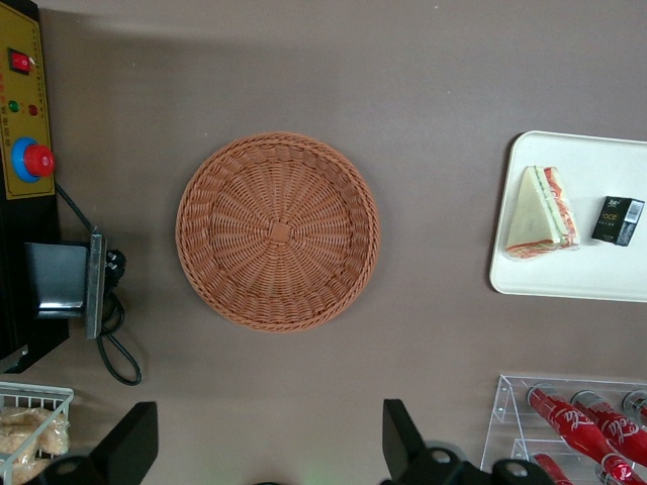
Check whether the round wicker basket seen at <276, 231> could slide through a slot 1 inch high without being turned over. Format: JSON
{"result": false}

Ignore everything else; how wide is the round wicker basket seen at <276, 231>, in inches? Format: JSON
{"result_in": 11.5}

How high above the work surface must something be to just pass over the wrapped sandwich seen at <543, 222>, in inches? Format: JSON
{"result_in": 4.2}

